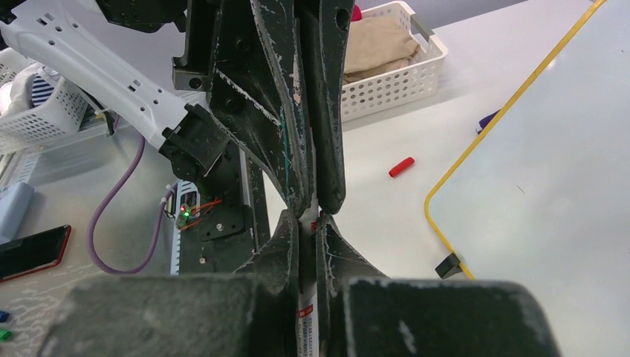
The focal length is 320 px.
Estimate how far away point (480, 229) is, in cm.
33.9
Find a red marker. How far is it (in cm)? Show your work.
Location: (406, 163)
Edge pixels: (389, 175), (413, 158)
Size in the image = sqrt((413 - 389)**2 + (175 - 158)**2) = 29 px
Actual size ~ 4.5 cm
Depth = focal length * actual size / size in the image = 320 * 4.5 / 29 = 49.7 cm
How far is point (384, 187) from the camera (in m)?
0.47
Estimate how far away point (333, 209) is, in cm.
12.6
